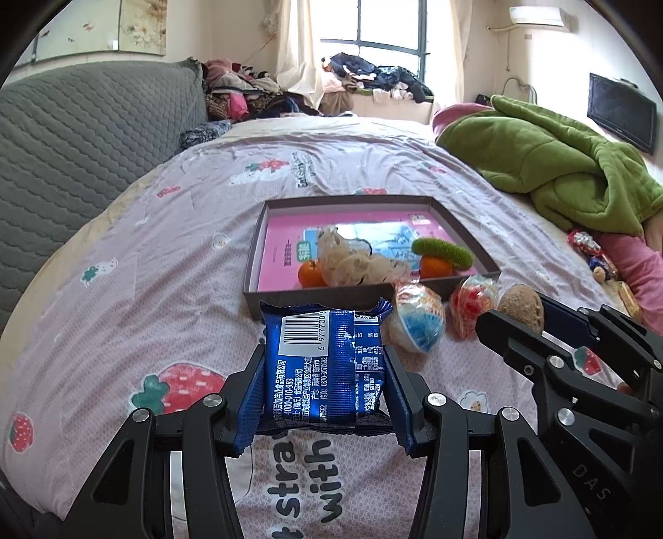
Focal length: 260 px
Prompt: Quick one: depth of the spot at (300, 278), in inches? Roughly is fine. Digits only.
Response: 11

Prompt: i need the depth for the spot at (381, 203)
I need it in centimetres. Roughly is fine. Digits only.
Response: 43

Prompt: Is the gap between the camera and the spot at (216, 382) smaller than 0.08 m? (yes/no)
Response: no

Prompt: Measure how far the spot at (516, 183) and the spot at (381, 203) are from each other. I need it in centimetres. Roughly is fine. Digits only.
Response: 49

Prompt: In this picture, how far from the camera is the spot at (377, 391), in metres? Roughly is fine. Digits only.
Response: 0.09

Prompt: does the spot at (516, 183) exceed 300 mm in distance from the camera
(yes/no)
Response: yes

